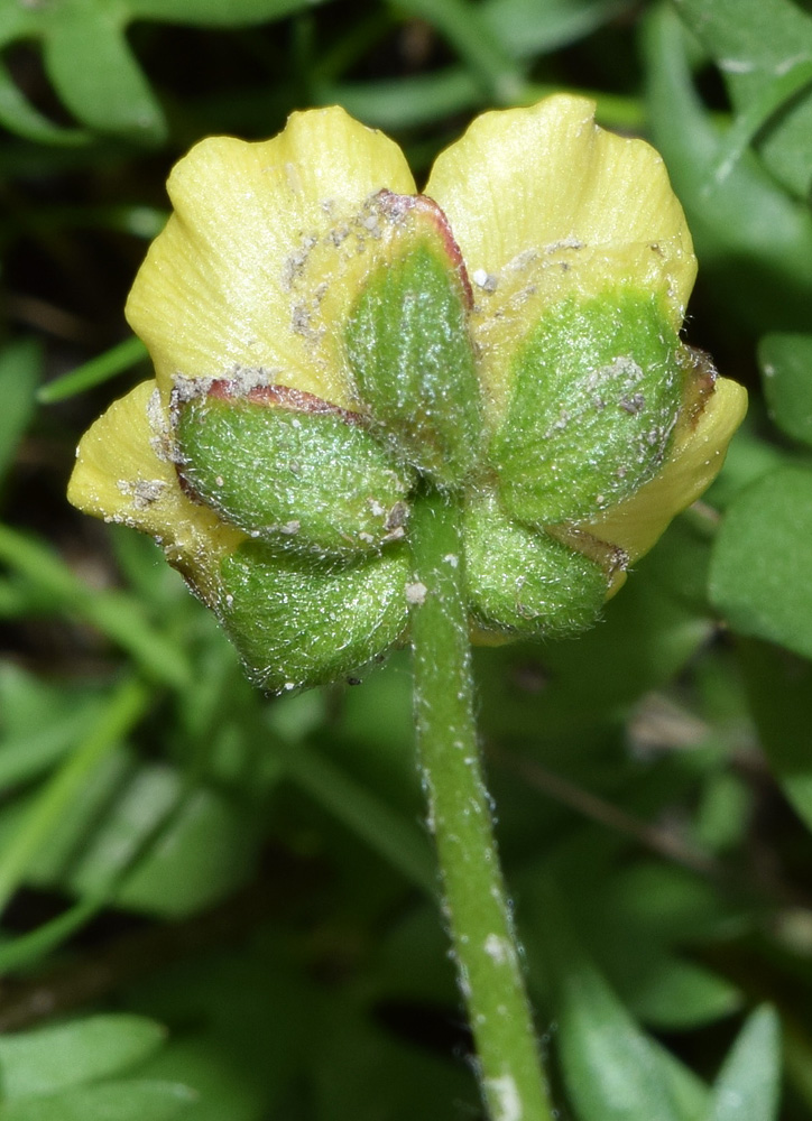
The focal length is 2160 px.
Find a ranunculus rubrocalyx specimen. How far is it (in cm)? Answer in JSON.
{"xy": [412, 381], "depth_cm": 5.3}
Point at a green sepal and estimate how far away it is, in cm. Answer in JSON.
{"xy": [417, 343], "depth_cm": 5.2}
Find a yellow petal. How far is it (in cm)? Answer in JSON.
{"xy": [556, 222], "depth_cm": 5.3}
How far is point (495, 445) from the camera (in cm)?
5.4
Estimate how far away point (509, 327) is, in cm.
5.3
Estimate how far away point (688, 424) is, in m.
0.05
